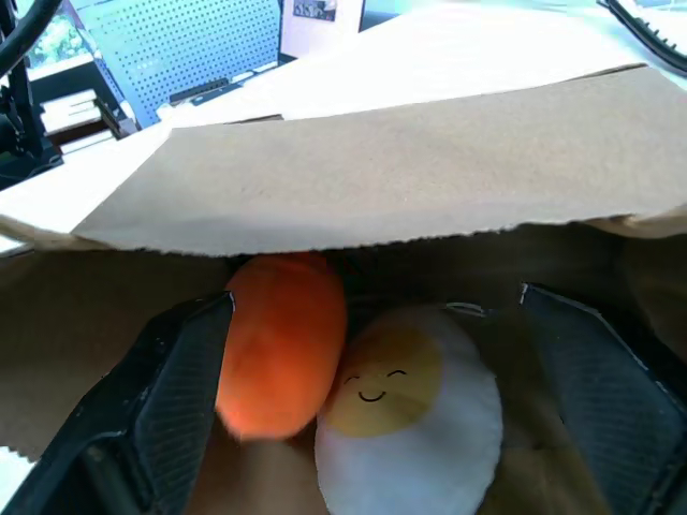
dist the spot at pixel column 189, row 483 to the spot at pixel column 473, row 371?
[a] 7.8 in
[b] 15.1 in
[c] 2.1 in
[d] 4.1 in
d
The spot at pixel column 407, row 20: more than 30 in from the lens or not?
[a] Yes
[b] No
b
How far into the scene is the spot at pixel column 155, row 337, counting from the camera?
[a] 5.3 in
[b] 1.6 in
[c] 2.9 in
c
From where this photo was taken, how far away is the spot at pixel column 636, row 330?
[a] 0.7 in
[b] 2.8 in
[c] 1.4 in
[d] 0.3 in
b
